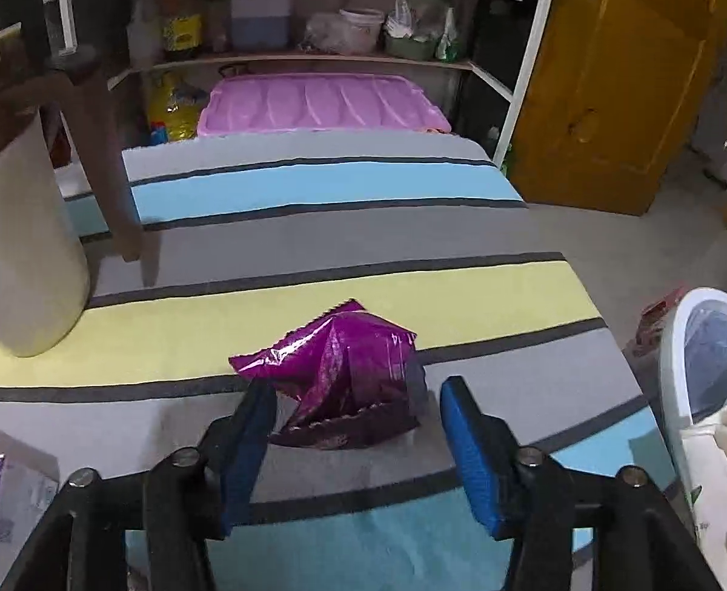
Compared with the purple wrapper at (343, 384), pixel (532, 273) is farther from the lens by 9 cm.
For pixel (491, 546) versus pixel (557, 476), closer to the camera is pixel (557, 476).
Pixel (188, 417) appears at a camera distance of 13 cm.
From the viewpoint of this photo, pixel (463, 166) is 26 cm away.
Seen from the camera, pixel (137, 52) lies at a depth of 71 cm.
